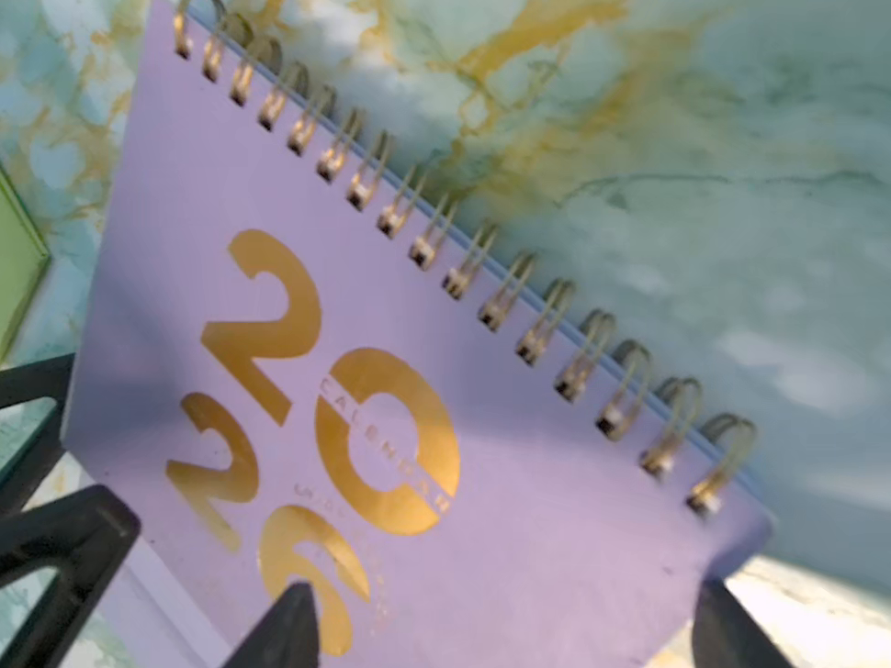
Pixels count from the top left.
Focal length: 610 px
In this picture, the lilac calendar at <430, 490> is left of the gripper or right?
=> left
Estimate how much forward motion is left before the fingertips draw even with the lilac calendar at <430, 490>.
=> around 2.7 cm
